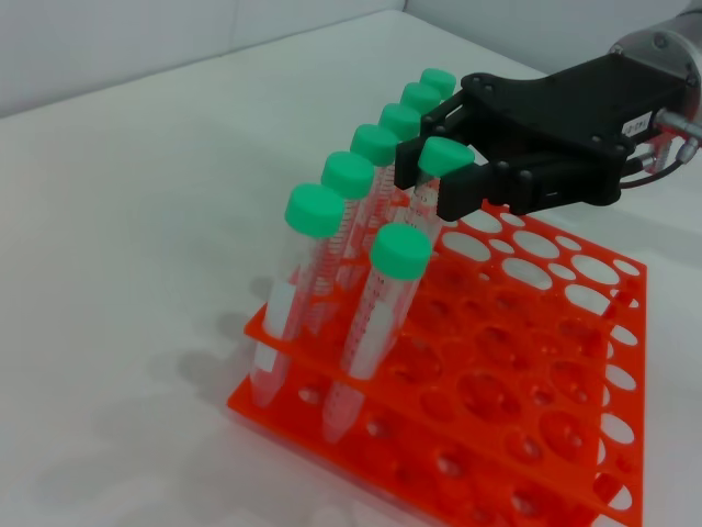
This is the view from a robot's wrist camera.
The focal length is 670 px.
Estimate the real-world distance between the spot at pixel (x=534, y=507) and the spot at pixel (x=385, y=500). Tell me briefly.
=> That's roughly 2.6 in.
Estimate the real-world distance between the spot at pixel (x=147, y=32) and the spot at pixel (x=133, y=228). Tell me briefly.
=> That's roughly 7.8 in.
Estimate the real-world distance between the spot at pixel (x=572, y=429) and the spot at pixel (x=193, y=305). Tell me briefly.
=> That's roughly 7.8 in.
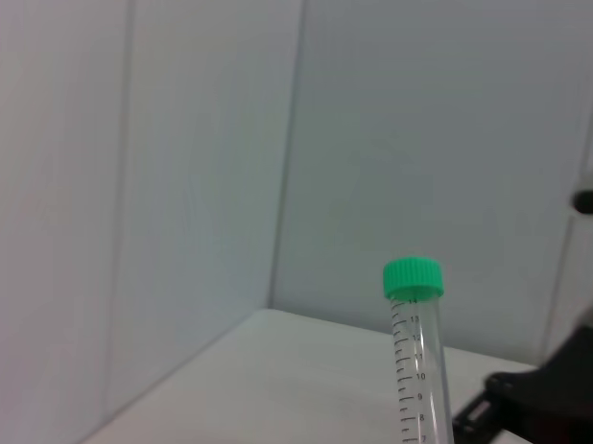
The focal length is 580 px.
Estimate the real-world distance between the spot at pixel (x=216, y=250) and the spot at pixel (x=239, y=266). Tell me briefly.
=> That's roughly 3.1 in.
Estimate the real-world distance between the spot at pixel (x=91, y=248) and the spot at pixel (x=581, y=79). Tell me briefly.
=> That's roughly 23.1 in.
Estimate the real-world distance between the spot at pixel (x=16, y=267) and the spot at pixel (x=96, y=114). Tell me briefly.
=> That's roughly 4.9 in.
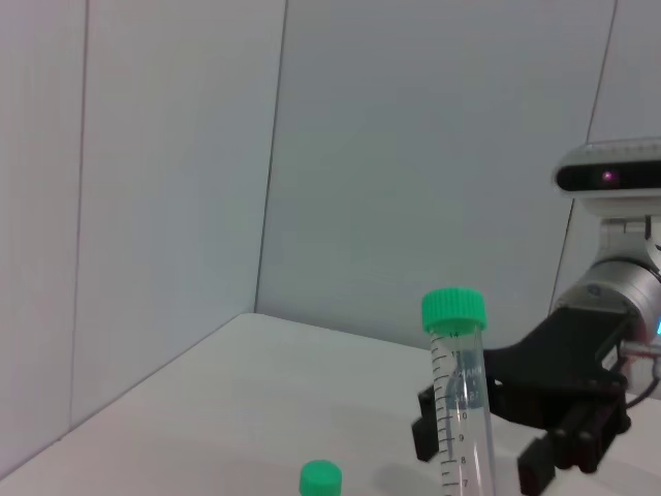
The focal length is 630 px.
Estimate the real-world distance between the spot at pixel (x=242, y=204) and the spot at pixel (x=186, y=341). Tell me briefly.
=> That's roughly 7.1 in.
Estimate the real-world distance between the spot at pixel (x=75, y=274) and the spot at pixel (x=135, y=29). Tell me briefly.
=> That's roughly 7.8 in.
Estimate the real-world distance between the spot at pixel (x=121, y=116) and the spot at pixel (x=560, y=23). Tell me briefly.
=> That's roughly 19.5 in.
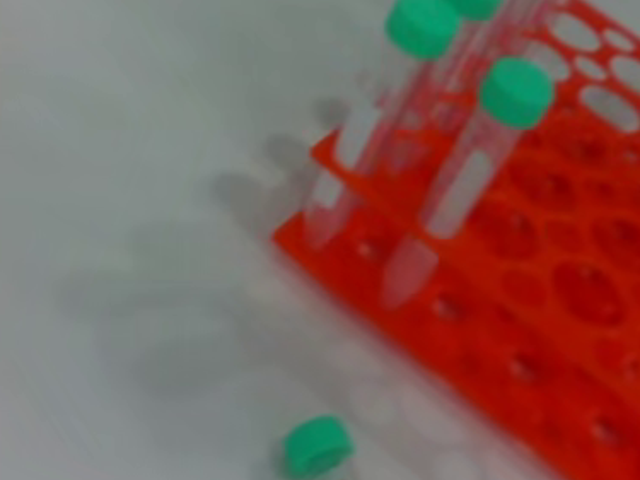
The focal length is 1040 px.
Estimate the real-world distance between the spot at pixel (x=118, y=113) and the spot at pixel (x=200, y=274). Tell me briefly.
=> That's roughly 3.2 in.
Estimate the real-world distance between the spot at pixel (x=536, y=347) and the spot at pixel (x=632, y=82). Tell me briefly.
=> That's roughly 6.9 in.
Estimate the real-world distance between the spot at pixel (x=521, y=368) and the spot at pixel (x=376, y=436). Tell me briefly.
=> That's roughly 2.8 in.
